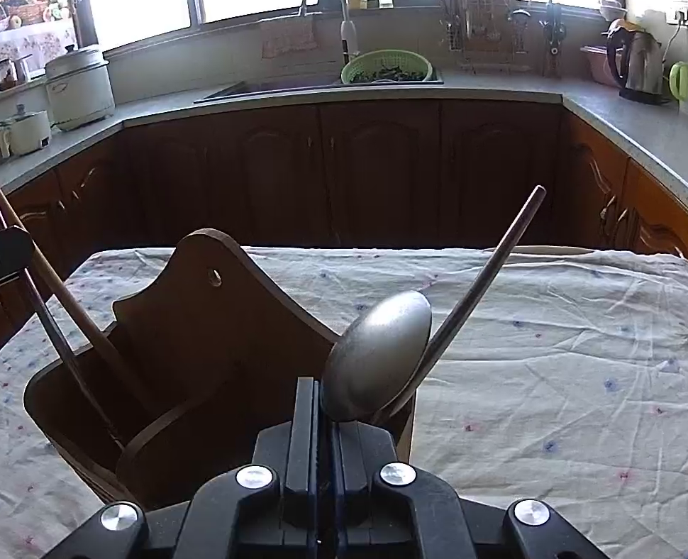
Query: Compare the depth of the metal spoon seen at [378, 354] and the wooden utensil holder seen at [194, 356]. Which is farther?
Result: the wooden utensil holder
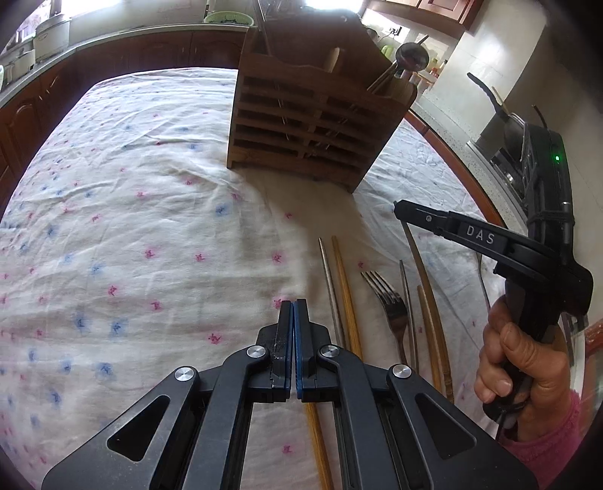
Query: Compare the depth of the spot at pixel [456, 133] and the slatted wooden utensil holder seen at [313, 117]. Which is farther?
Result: the spot at pixel [456, 133]
